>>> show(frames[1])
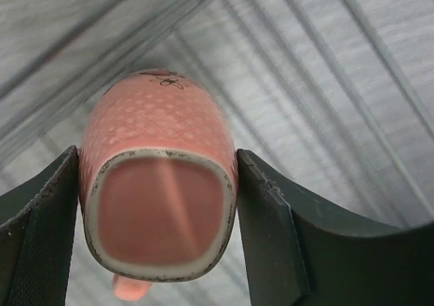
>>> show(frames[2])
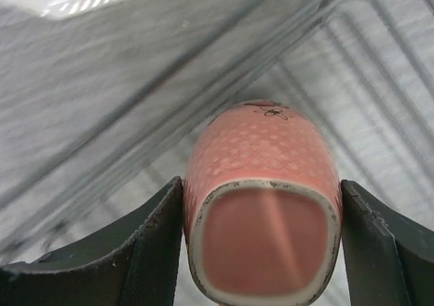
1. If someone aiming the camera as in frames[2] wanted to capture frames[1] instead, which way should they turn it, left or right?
Right
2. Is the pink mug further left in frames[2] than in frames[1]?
No
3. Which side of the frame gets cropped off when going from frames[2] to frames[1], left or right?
Left
